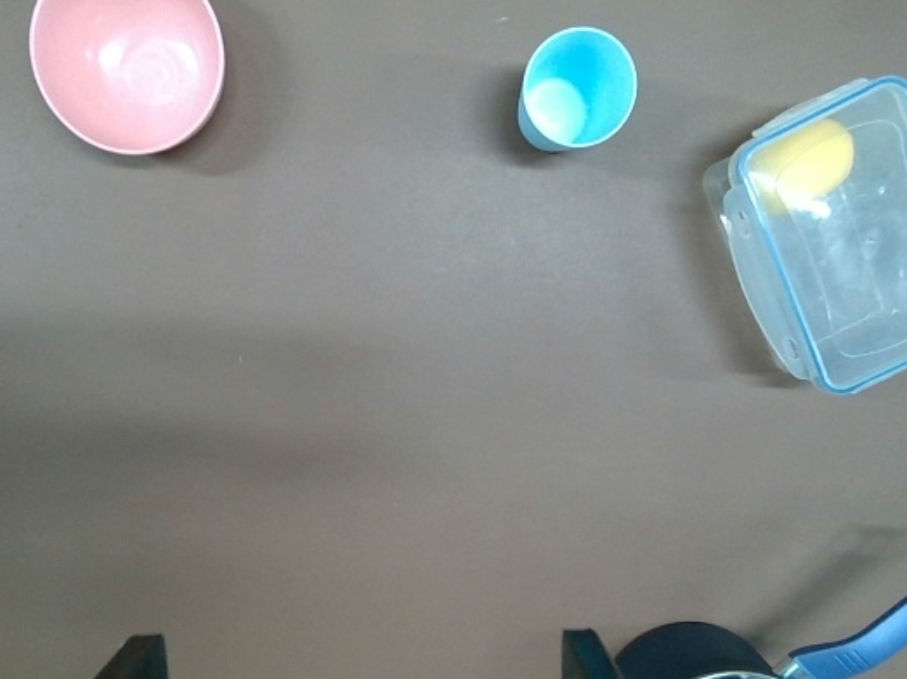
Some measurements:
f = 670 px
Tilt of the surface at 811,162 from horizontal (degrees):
9
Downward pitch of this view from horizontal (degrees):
82
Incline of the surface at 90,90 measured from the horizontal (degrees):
43
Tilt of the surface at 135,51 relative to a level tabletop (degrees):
12
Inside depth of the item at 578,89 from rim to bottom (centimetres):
6.6
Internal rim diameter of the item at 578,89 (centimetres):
6.7
